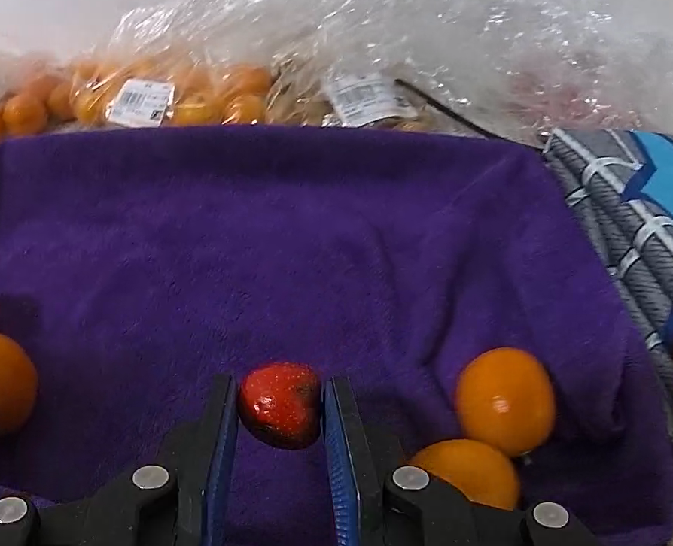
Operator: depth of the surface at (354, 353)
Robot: About 17.2 cm from the camera.
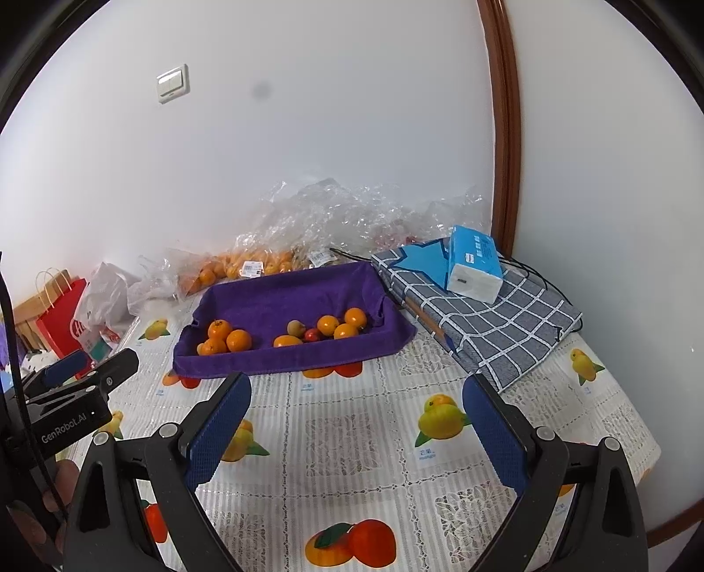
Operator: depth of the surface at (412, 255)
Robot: About 50.4 cm from the camera.
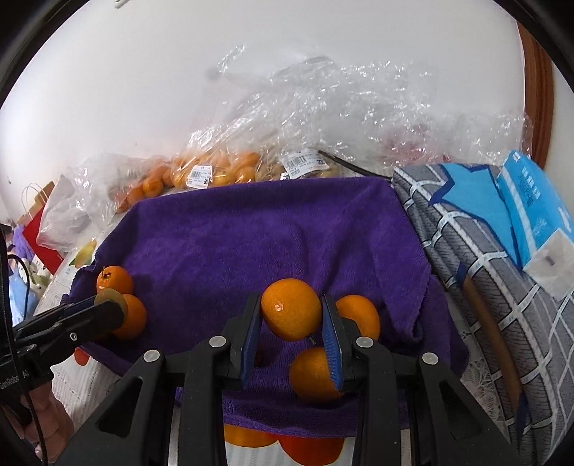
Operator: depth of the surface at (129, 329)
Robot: About 13.4 cm from the camera.
